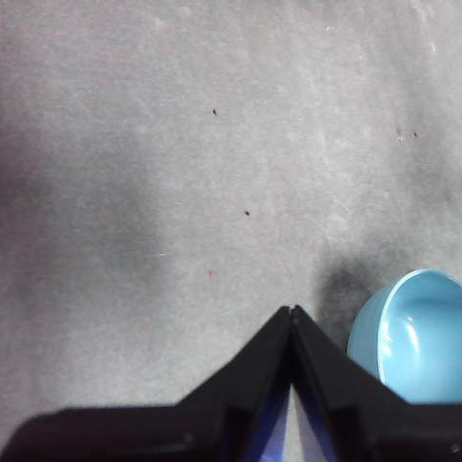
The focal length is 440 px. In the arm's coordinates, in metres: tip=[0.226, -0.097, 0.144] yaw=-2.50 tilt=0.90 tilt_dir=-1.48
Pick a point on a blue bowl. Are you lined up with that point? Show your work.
Blue bowl: at (421, 336)
Where the gripper would land if lowered straight down: (150, 368)
Error right in the image ≈ 0.211 m
Error up in the image ≈ 0.032 m
Image right, in the arm's axes = (cos(yaw), sin(yaw)) = (cos(-2.50), sin(-2.50)) = (-0.801, -0.598)
Image up, in the arm's axes = (-sin(yaw), cos(yaw)) = (0.598, -0.801)
Move = error right * image right + error up * image up = 0.211 * (-0.801, -0.598) + 0.032 * (0.598, -0.801) = (-0.150, -0.152) m
New position = tip + move = (0.226, -0.097) + (-0.150, -0.152) = (0.076, -0.249) m
Length of the move = sqrt((-0.150)^2 + (-0.152)^2) = 0.214 m
Lined up (within 0.02 m)? 0.214 >= 0.02, so no
